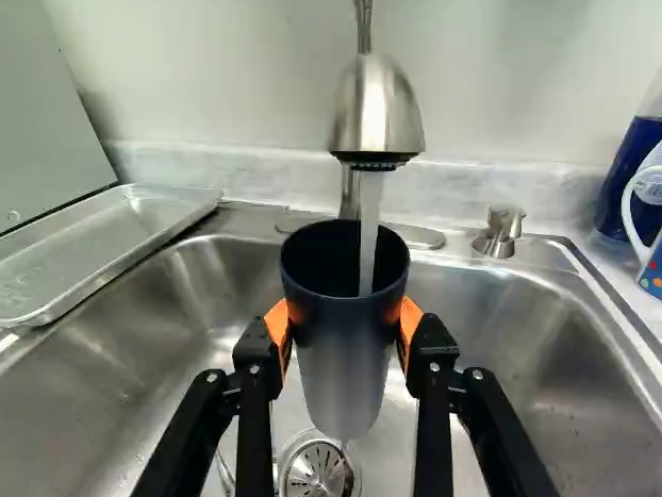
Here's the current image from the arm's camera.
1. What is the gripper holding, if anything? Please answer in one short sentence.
It is holding a dark cup under running water.
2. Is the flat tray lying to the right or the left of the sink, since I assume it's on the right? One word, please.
Left
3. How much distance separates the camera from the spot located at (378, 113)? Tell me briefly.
Roughly 12.0 centimeters from the viewpoint.
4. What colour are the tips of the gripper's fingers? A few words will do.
Bright orange
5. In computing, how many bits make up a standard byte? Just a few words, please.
Eight bits
